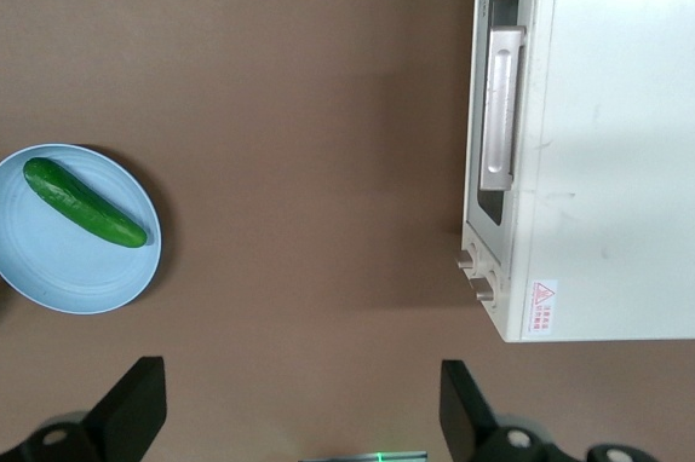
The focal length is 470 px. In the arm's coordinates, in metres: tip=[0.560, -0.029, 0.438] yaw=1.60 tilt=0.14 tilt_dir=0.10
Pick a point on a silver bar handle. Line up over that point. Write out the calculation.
Silver bar handle: at (506, 39)
Going straight down, the gripper lands at: (330, 150)
Offset right in the image ≈ 0.145 m
Offset up in the image ≈ 0.115 m
Image right, in the arm's axes = (cos(yaw), sin(yaw)) = (cos(1.60), sin(1.60)) = (-0.029, 1.000)
Image up, in the arm's axes = (-sin(yaw), cos(yaw)) = (-1.000, -0.029)
Move = offset right × image right + offset up × image up = 0.145 × (-0.029, 1.000) + 0.115 × (-1.000, -0.029) = (-0.119, 0.142) m
Target = tip + move = (0.560, -0.029) + (-0.119, 0.142) = (0.441, 0.113) m
Length of the move = √((-0.119)² + 0.142²) = 0.185 m
Lined up to begin with (within 0.02 m)? 0.185 ≥ 0.02, so no
